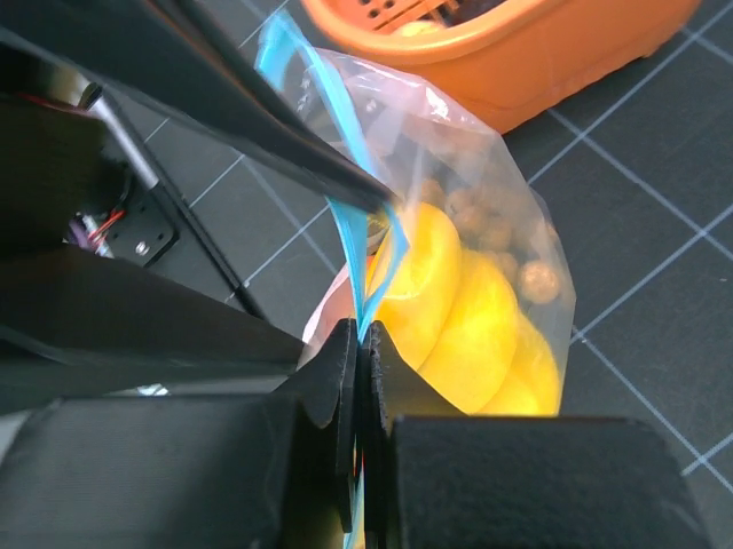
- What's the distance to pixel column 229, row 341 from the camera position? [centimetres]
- Roughly 12.1 centimetres
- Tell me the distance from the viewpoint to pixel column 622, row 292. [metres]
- Roughly 0.314 metres
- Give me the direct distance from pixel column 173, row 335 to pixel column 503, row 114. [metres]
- Roughly 0.265 metres
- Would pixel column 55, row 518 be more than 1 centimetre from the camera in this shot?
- Yes
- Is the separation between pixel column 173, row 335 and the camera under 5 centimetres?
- No
